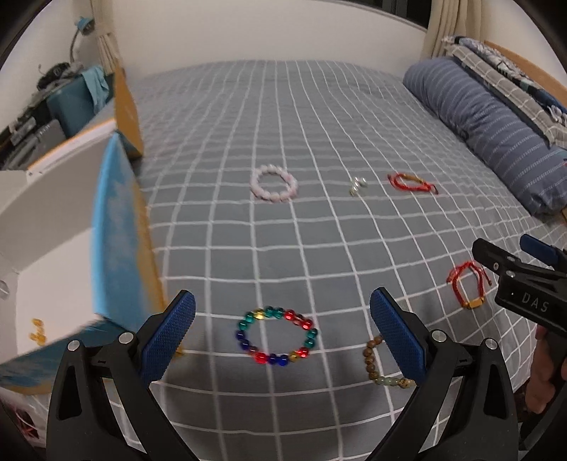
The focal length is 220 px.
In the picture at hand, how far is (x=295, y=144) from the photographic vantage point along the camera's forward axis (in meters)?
0.38

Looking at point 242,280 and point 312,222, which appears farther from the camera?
point 312,222

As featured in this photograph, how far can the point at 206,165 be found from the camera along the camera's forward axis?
32.5 cm

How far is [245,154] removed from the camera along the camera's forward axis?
0.35 m

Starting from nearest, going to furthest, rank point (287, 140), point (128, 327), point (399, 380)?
point (128, 327), point (399, 380), point (287, 140)

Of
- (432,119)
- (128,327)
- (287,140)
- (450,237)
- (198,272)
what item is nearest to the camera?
(128,327)

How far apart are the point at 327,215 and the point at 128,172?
0.25m

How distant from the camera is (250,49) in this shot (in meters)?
0.77

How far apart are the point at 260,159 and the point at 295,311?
0.811 ft

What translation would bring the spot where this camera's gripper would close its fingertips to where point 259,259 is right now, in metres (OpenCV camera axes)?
(-0.022, -0.008, 0.090)

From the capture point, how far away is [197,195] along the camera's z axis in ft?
0.91

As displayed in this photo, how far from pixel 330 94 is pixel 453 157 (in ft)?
1.49

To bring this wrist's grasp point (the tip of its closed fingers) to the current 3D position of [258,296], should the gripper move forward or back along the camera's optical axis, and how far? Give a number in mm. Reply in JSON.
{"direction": "forward", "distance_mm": 68}

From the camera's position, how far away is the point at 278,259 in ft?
0.73

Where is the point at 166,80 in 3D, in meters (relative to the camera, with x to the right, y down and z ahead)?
(-0.526, -0.690, 0.704)

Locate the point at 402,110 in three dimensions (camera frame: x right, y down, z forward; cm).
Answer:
(44.8, -45.2, 62.4)

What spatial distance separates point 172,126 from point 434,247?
604 mm

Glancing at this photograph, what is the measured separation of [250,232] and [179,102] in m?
0.64

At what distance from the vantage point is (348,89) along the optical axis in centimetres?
68.6

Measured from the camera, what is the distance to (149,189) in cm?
28.4

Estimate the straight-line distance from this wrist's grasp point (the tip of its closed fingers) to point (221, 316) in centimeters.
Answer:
8.6

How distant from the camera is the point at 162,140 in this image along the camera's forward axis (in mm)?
404

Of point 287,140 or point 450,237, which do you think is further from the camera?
point 287,140

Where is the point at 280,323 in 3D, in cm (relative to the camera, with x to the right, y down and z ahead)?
(-0.2, 8.2, 18.5)

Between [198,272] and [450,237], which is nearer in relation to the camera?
[198,272]

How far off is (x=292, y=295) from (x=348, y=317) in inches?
2.27

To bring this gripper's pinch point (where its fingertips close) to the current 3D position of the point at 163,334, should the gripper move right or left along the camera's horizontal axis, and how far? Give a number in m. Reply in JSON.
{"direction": "left", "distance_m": 0.048}
